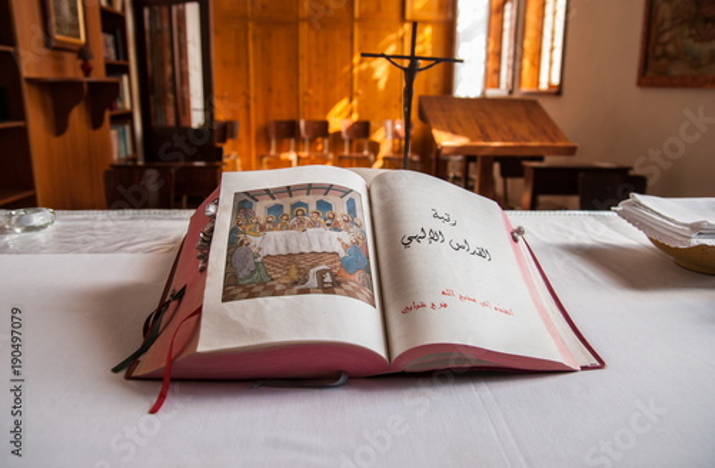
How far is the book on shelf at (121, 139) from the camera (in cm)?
471.5
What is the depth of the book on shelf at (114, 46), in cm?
465.6
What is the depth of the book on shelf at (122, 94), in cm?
480.1
